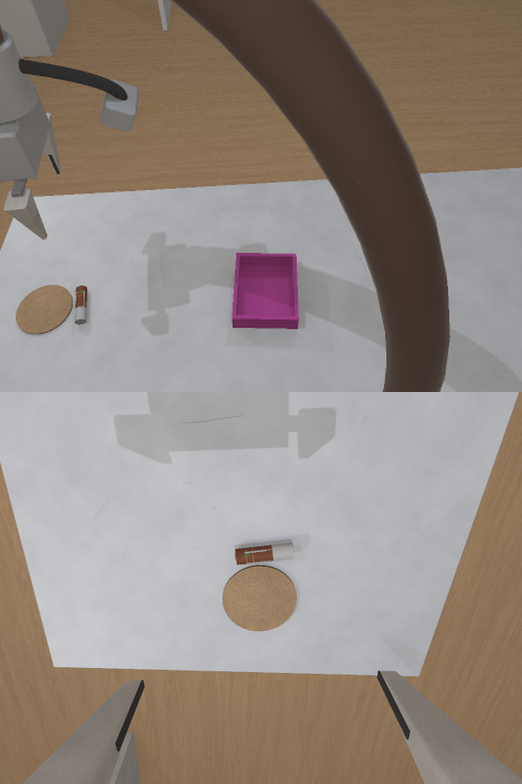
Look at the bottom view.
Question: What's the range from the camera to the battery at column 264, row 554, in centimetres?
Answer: The battery at column 264, row 554 sits about 38.7 centimetres away.

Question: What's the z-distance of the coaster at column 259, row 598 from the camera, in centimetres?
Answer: About 42.8 centimetres from the camera.

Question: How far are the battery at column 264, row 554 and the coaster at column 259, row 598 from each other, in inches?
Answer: Looks like 2.6 inches.

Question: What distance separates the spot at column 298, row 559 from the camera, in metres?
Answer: Around 0.411 metres.

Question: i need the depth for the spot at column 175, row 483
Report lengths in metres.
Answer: Looks like 0.366 metres.

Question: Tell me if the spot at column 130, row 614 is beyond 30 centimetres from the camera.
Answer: yep

